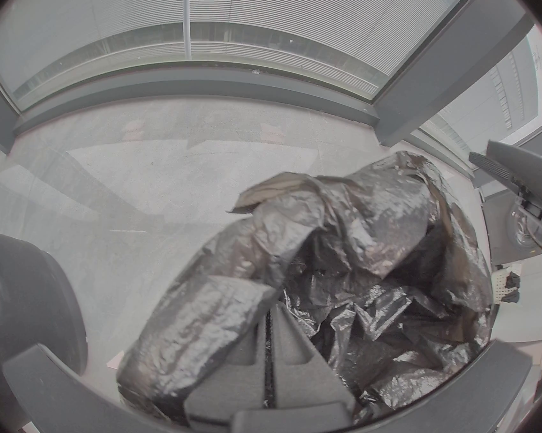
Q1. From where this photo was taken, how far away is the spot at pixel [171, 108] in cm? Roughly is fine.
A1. around 30 cm

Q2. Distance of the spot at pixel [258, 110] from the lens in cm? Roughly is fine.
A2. around 35 cm

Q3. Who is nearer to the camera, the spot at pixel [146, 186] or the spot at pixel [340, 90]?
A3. the spot at pixel [146, 186]

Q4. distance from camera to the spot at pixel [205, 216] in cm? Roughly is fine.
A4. around 28 cm

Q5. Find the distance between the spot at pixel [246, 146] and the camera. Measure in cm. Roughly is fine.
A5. around 33 cm

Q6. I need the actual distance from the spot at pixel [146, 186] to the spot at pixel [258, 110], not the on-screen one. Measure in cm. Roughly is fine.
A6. around 30 cm

